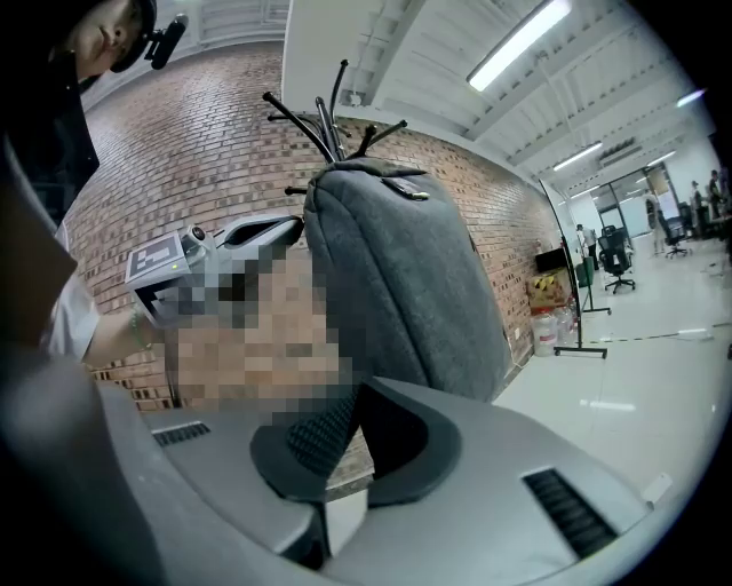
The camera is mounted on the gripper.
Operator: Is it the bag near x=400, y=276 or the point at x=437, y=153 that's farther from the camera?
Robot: The point at x=437, y=153
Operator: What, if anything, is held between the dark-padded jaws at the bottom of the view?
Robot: Nothing visible
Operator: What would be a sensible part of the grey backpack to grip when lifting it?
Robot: The handle at its top
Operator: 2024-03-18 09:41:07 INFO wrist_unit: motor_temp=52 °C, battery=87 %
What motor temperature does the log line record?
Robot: The log line records a motor temperature of 52 °C.
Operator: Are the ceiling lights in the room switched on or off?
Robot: Switched on
